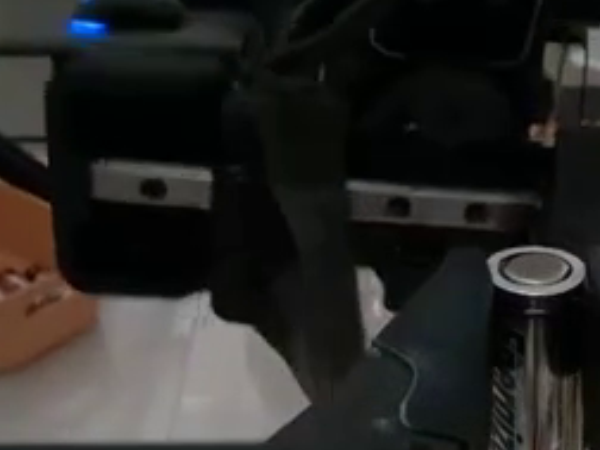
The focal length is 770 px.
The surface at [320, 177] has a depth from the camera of 0.173 m.
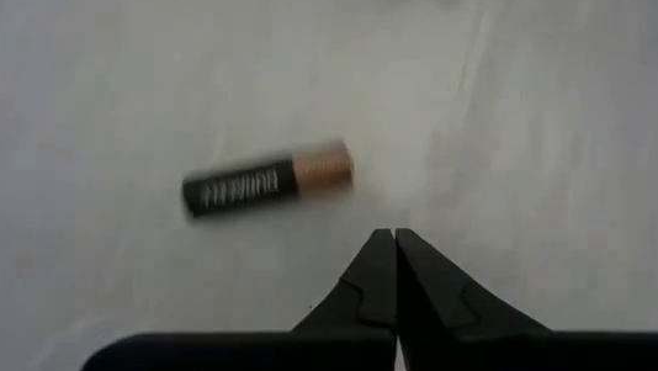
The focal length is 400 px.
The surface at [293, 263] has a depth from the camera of 0.127 m.
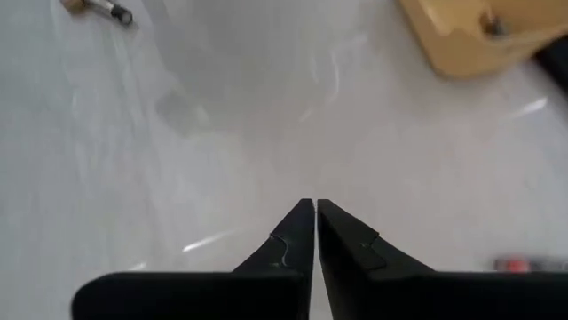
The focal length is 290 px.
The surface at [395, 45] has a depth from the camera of 0.285 m.
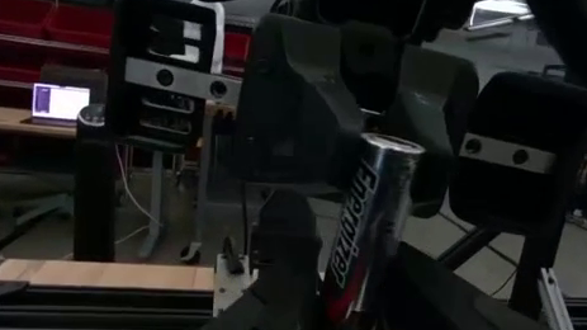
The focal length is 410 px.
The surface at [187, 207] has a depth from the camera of 3.375 m.
